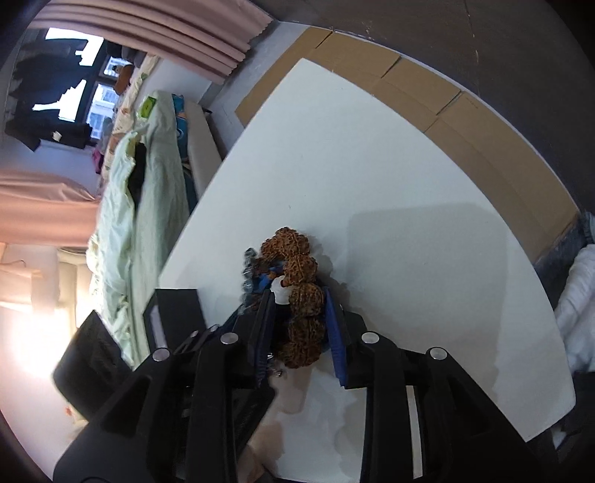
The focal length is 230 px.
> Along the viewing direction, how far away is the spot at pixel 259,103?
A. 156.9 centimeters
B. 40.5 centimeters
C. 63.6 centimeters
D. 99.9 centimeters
D.
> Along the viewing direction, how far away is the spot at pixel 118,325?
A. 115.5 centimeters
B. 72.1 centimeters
B.
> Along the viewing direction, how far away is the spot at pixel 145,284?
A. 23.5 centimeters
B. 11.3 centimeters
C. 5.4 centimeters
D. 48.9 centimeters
D.
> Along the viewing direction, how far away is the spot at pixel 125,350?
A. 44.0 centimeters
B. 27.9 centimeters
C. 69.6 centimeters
C.
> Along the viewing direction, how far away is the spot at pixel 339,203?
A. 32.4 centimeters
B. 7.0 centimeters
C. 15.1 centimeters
C.
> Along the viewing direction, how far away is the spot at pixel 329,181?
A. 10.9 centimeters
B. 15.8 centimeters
B.
